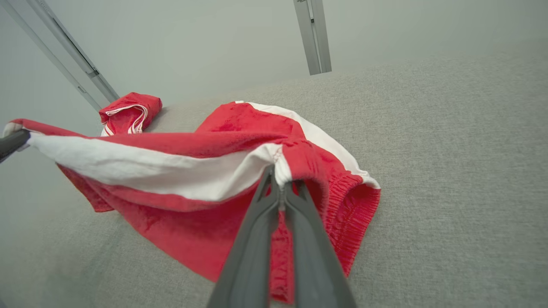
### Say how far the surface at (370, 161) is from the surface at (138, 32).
Approximately 95.8 centimeters

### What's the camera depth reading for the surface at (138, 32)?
Approximately 77.9 centimeters

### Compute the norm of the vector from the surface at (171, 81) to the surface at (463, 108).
Approximately 96.9 centimeters

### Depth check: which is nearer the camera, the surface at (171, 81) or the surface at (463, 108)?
The surface at (463, 108)

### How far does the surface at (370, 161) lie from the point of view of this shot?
Approximately 20.9 centimeters

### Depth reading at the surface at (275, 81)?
Approximately 77.2 centimeters

